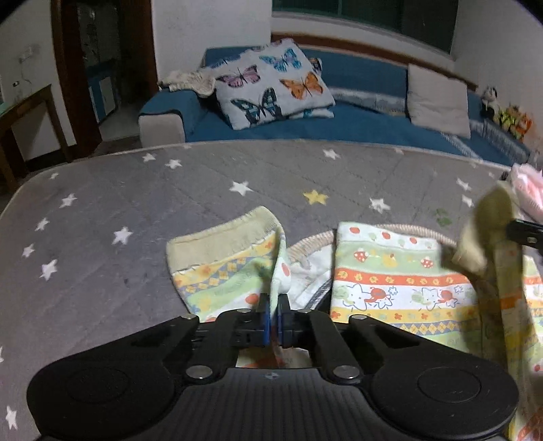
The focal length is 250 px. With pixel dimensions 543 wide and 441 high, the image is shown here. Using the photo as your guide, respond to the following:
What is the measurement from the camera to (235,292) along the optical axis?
18.8cm

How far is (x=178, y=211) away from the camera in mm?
254

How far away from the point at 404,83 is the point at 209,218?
188.2 cm

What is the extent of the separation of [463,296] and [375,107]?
5.617 ft

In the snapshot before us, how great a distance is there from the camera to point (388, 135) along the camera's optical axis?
1.224 m

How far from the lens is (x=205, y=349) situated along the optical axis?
72 millimetres

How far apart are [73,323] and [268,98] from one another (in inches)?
49.03

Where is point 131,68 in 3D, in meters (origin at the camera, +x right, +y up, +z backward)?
(-1.813, 2.171, -2.298)

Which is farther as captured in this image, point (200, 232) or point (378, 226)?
point (378, 226)

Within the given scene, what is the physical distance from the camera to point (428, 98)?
1351mm

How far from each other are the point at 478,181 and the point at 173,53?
71.05 inches

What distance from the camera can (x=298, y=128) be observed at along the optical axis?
115.4 cm

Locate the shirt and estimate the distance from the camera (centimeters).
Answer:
(390,288), 20.2 centimeters

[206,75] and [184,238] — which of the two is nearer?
[184,238]

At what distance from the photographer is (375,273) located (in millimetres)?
211

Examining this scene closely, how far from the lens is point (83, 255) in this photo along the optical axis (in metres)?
0.209

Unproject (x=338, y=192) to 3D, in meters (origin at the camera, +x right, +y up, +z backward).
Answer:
(0.076, 0.054, -0.287)
